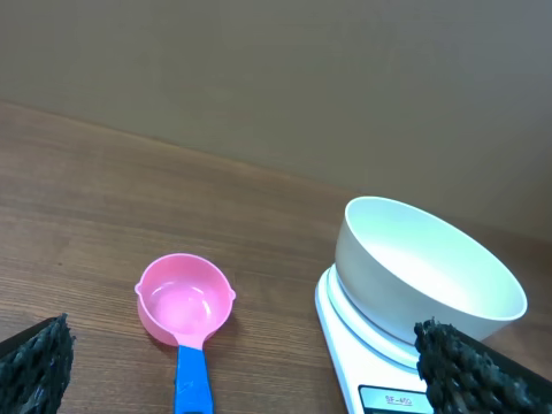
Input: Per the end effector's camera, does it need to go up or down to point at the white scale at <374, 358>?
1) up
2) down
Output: 2
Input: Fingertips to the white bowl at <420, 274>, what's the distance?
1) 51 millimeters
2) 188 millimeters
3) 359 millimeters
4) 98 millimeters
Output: 3
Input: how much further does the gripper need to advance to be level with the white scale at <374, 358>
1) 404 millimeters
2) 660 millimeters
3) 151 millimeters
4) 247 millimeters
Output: 3
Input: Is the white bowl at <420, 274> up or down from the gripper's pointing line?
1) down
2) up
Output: 1
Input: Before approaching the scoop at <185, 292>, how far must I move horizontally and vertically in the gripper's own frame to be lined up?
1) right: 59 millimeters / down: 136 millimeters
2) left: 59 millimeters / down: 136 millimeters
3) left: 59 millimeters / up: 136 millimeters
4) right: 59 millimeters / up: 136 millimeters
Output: 2
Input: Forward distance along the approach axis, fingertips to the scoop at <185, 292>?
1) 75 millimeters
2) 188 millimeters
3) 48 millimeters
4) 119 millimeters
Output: 2
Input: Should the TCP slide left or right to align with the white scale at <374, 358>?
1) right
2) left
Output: 1
